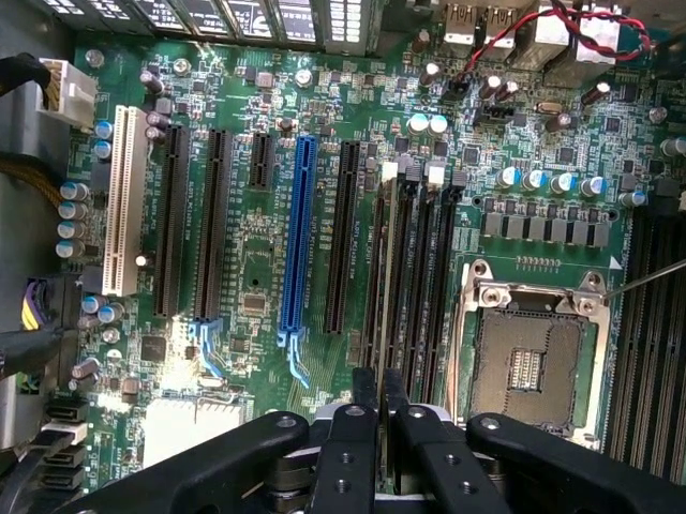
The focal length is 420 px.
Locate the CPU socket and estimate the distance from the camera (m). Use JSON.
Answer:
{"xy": [531, 359], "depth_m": 0.204}

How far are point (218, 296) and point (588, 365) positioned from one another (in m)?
0.184

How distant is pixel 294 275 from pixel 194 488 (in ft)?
0.396

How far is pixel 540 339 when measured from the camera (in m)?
0.203

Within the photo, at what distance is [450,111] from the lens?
0.199 m

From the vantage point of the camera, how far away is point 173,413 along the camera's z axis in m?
0.193

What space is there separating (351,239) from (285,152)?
0.052m

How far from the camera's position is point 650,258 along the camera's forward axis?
0.202 m

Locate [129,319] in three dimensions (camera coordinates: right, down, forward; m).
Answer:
(-0.103, 0.028, 0.203)

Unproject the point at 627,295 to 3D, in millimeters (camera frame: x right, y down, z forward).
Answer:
(140, 16, 205)

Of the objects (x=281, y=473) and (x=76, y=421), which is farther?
(x=76, y=421)

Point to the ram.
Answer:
[382,310]

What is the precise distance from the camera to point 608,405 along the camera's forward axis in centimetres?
20.7

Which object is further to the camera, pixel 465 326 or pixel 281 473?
pixel 465 326

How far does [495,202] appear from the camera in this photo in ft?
0.659

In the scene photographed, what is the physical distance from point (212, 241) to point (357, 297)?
0.072 metres

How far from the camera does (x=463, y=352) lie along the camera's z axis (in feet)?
0.670

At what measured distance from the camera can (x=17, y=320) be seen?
18.6cm
